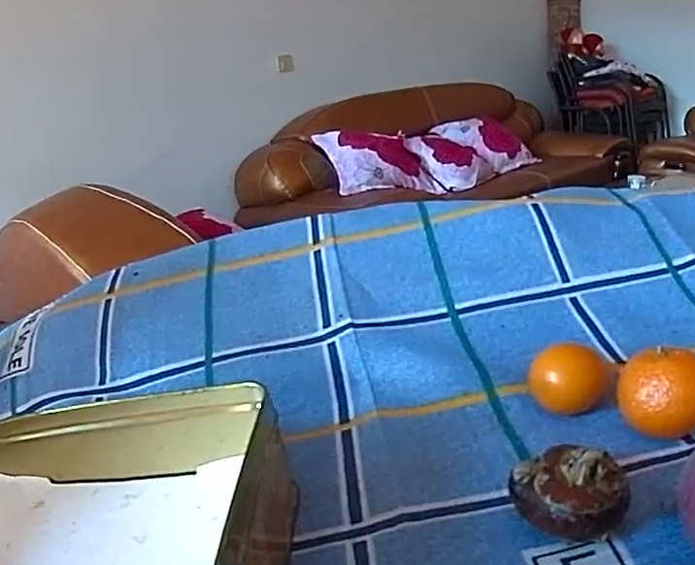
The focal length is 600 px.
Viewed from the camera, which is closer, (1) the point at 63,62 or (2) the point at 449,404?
(2) the point at 449,404

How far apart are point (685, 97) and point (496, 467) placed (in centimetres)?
431.5

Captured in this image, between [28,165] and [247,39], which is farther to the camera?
[247,39]

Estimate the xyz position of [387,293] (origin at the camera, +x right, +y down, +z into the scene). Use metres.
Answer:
(0.026, 0.007, 0.378)

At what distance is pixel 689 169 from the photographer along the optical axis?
2.854 meters

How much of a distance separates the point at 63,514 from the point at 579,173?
9.788 ft

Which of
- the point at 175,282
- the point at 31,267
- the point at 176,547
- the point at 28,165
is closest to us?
the point at 176,547

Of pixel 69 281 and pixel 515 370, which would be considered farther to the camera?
pixel 69 281

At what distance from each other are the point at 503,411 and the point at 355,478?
0.083 metres

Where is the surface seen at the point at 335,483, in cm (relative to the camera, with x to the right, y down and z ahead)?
(-0.7, 8.9, 25.4)

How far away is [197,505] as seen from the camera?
0.810 ft

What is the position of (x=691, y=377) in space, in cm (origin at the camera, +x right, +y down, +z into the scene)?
(14.8, 3.7, 22.4)

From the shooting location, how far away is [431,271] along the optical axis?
1.259 ft

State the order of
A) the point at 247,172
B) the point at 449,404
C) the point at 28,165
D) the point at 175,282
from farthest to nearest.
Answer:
the point at 247,172
the point at 28,165
the point at 175,282
the point at 449,404

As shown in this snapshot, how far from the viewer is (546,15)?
13.428ft

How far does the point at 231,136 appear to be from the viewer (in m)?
2.747

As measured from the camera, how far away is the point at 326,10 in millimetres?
2947

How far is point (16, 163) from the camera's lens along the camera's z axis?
83.30 inches

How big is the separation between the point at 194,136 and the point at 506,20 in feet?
7.927

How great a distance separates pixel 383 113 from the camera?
297.3 cm

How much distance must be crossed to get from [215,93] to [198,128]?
18.4 centimetres

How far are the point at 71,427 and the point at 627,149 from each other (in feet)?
11.939

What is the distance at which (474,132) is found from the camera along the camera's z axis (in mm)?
2943
